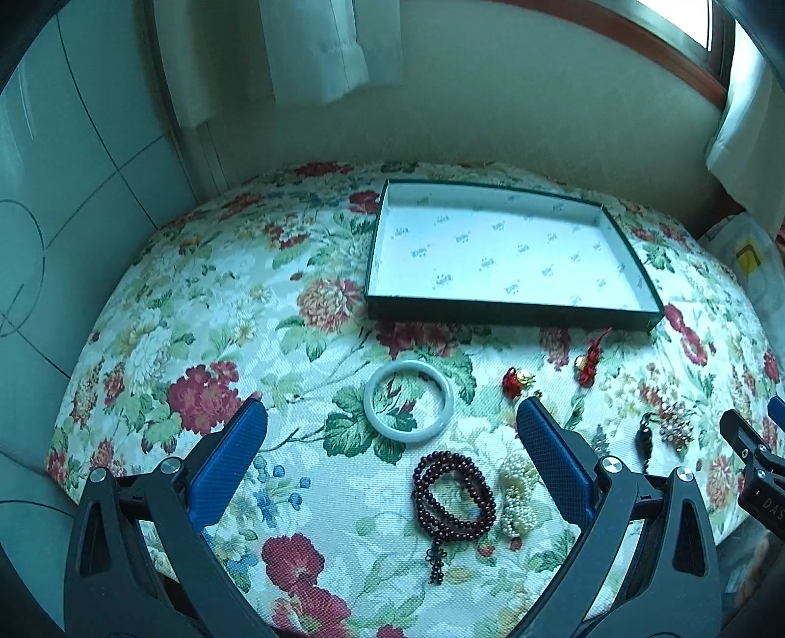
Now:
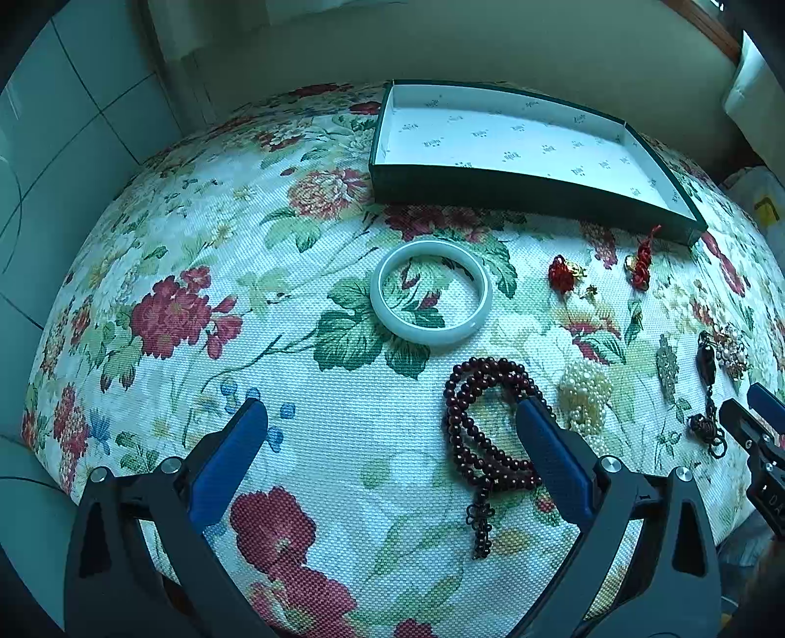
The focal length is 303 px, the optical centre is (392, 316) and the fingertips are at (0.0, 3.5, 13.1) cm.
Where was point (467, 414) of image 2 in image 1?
[428, 490]
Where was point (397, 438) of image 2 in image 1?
[381, 504]
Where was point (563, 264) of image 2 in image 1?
[514, 375]
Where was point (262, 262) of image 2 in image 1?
[280, 366]
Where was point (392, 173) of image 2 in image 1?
[382, 302]
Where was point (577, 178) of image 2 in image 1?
[545, 282]
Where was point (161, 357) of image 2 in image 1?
[200, 433]
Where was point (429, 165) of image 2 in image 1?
[411, 296]
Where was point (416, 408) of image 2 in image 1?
[394, 484]
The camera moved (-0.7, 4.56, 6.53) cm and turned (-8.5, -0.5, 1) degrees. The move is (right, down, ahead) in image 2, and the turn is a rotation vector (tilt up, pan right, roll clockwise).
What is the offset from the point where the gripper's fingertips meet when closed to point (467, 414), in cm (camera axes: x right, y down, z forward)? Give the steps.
In image 1: (428, 490)
Lens distortion: noticeable, but triangulation still works here
With the camera's turn undone = (428, 490) rotated by (8.5, 0.5, -1) degrees = (431, 434)
Parallax in x = 431 − 467 = -36 px
Pixels from centre = 431 − 392 = 39 px
Depth = (focal length × move right − pixels from centre × move ahead) ÷ parallax = (303 × (-0.7) − 39 × 6.53) ÷ (-36) = (-212.1 − 254.67) ÷ (-36) = -466.77 ÷ (-36) = 13.0 cm
Right of the camera ≈ 3.4 cm
Down from the camera ≈ 4.4 cm
From the fingertips = (right, down, depth) − fingertips = (3.4, 4.4, 13.0) − (0.0, 3.5, 13.1) = (3.4, 0.9, -0.1) cm
Between the fingers? maybe
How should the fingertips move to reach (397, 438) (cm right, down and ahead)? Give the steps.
In image 1: (381, 504)
Lens distortion: too large to triangulate
Depth by eye ≈ 13.8 cm
Right of the camera ≈ 0.3 cm
Down from the camera ≈ 5.9 cm
From the fingertips = (right, down, depth) − fingertips = (0.3, 5.9, 13.8) − (0.0, 3.5, 13.1) = (0.3, 2.4, 0.7) cm
Between the fingers? no
